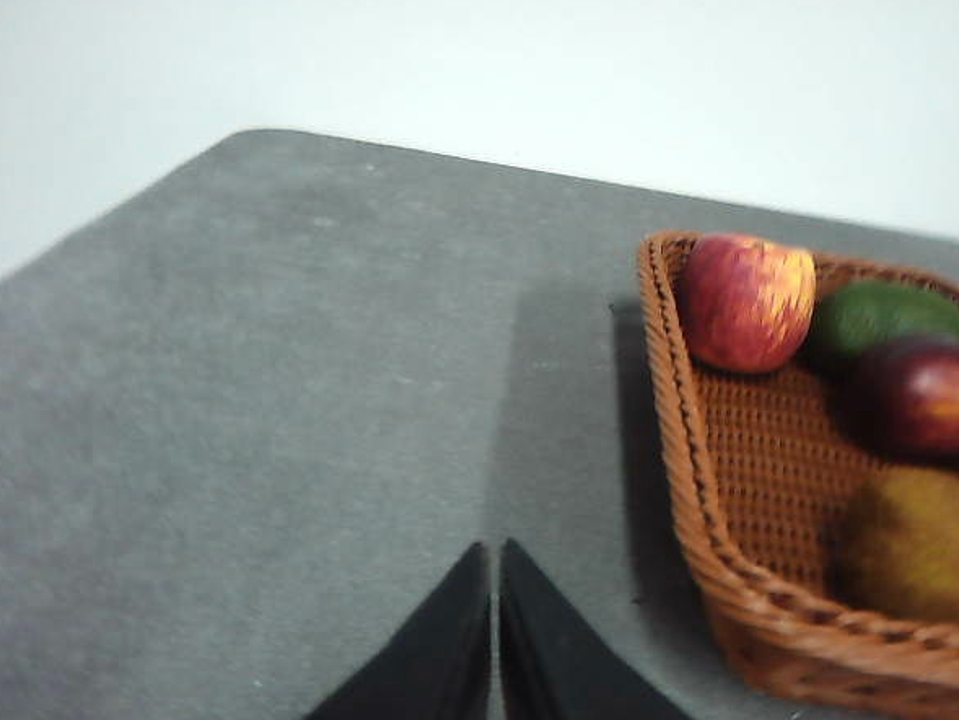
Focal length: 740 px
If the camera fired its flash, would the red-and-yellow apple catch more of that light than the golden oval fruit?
No

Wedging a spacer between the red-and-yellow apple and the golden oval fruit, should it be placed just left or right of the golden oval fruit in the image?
Left

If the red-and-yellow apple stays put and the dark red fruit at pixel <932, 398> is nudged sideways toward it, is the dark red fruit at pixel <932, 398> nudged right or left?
Left

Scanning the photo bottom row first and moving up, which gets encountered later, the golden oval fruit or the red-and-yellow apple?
The red-and-yellow apple

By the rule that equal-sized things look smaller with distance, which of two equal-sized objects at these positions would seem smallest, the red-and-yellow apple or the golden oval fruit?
The red-and-yellow apple

